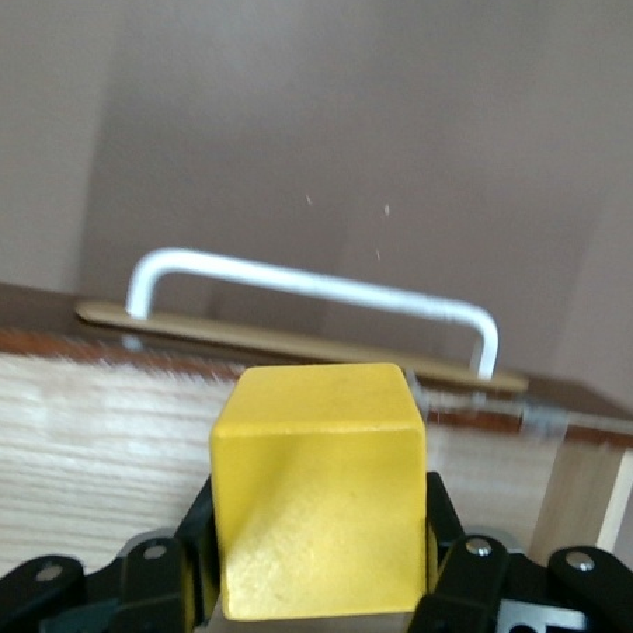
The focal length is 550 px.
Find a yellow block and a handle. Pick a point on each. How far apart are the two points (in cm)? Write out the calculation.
Yellow block: at (319, 449), depth ≈ 13.0 cm
Handle: at (171, 260), depth ≈ 22.0 cm
Gap across the image ≈ 8.4 cm
Depth gap = 22.0 - 13.0 = 9.0 cm
Straight-line distance = √(gap across the image² + depth gap²) = √(8.4² + 9.0²) = 12.3 cm
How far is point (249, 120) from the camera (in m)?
0.351
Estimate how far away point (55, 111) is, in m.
0.332
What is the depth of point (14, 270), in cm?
34.6
